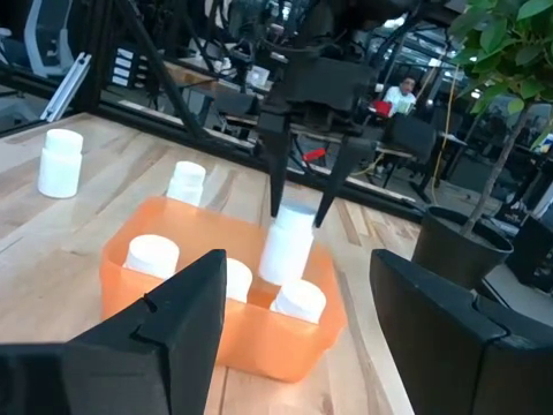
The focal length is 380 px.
Measured from the camera, what are the coordinates of the bottle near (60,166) along x forward, y right, z up? Please use centimetres. [40.6, -23.1, 4.4]
